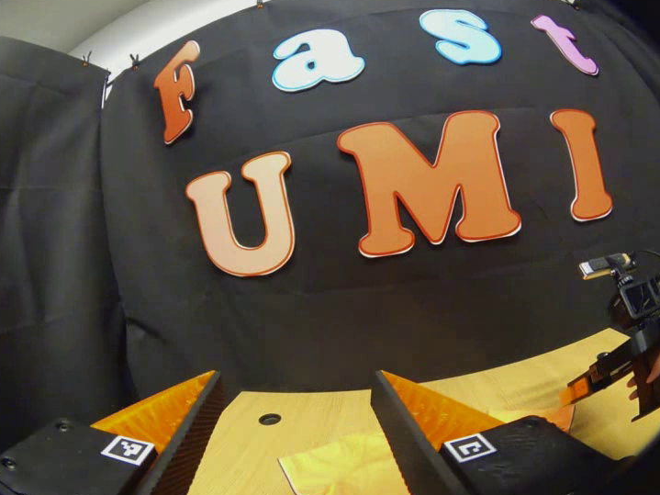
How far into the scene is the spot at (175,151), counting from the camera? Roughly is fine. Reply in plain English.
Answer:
Roughly 75 cm.
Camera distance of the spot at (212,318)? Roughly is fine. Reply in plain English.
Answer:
Around 74 cm.
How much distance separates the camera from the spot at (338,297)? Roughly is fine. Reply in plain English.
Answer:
It's about 67 cm away.
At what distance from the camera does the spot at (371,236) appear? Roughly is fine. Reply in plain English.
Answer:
64 cm.
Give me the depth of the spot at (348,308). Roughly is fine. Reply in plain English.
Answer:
It's roughly 67 cm from the lens.
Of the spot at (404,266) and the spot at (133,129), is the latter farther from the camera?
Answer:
yes
